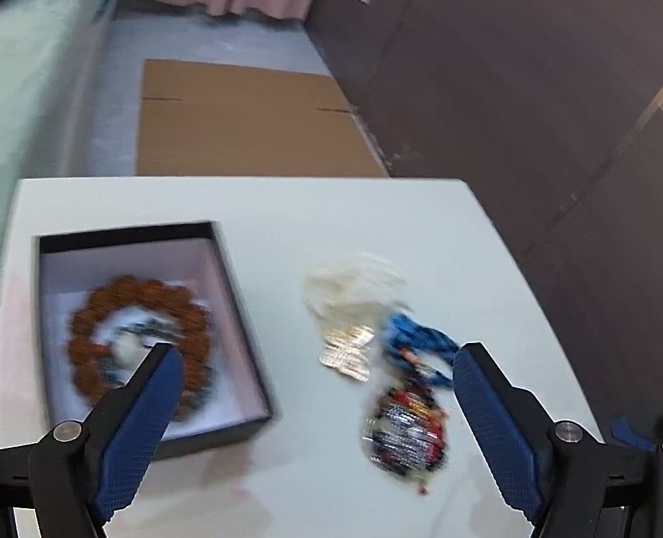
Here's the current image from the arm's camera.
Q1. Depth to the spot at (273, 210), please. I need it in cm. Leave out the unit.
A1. 31.8

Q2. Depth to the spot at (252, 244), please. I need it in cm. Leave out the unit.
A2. 29.2

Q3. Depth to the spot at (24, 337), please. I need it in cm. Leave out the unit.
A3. 18.9

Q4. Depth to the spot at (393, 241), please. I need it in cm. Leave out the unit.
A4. 34.3

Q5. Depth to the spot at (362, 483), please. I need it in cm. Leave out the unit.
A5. 22.0

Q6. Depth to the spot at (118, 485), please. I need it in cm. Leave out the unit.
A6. 6.6

